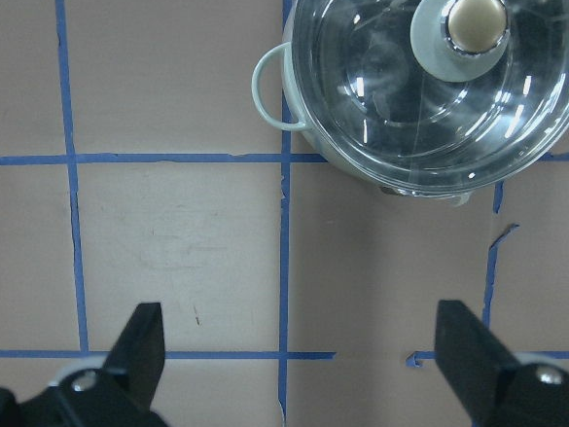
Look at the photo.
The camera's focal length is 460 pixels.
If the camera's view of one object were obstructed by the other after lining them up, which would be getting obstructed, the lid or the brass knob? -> The lid.
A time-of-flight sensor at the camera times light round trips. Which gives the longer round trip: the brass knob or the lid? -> The lid.
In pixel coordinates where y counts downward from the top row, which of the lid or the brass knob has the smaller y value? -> The brass knob.
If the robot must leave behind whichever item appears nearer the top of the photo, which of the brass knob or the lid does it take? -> The lid.
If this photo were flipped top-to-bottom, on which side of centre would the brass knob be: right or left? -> Right.
